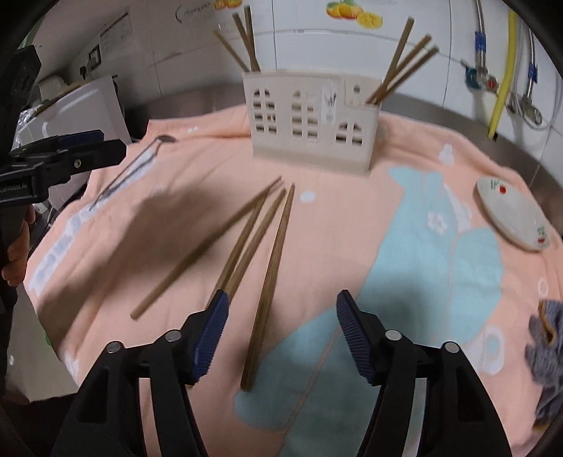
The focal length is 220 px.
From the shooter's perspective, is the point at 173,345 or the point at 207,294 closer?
the point at 173,345

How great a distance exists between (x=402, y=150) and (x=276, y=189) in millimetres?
262

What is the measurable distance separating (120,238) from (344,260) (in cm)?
27.2

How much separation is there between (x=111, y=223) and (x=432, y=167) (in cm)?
54.7

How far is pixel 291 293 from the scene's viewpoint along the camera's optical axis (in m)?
0.17

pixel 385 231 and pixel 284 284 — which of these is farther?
pixel 385 231

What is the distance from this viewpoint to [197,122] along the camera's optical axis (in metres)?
0.43

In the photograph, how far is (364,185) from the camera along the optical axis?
0.28 m

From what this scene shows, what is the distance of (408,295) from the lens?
0.537 feet

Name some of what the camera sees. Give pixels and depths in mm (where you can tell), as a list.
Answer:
- cream utensil holder [311, 119]: 252 mm
- metal spoon [168, 139]: 384 mm
- towel [439, 281]: 168 mm
- small white plate [512, 214]

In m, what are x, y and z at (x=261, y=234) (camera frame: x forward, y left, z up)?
(0.219, 0.020, 0.005)

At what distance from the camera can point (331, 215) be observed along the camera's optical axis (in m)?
0.24

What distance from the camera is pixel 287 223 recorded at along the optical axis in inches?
9.08

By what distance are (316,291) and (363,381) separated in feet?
0.28

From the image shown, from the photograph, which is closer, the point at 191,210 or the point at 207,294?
the point at 207,294

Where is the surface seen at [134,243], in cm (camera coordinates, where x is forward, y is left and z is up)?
(22.1, 17.9, -0.6)

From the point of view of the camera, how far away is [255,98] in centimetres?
26.0

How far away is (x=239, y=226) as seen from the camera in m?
0.23
